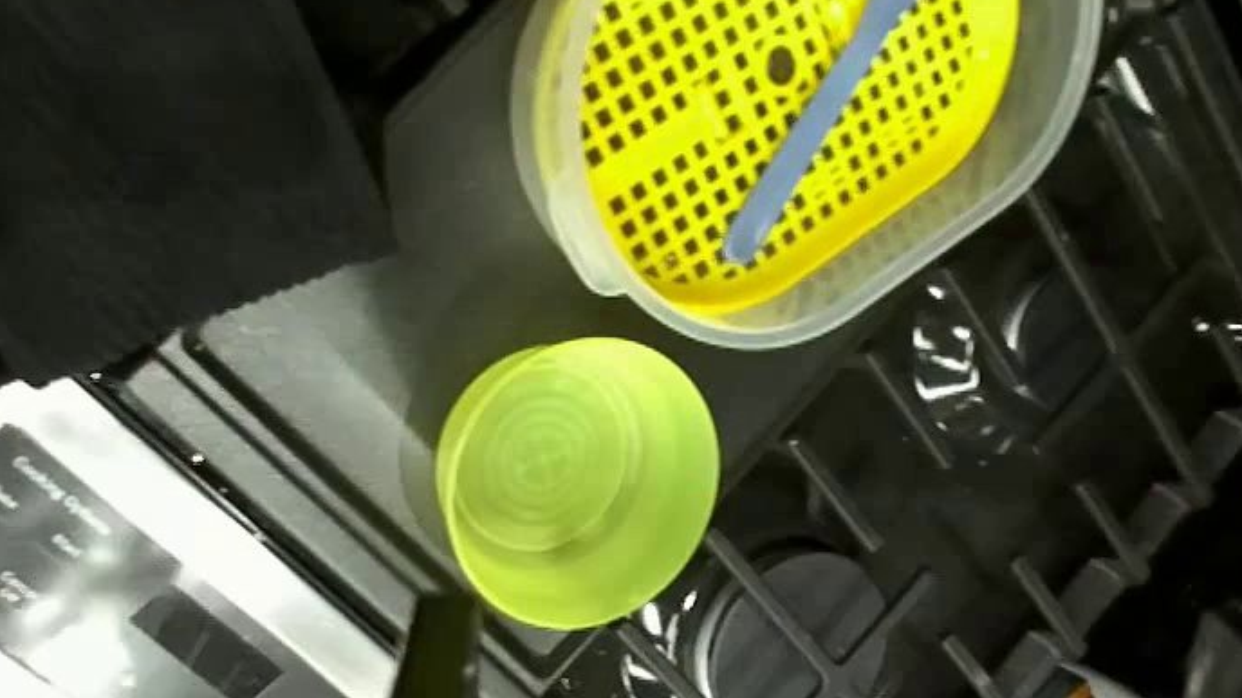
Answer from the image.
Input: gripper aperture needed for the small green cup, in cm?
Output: 12.0 cm
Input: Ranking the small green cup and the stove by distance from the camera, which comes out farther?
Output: the stove
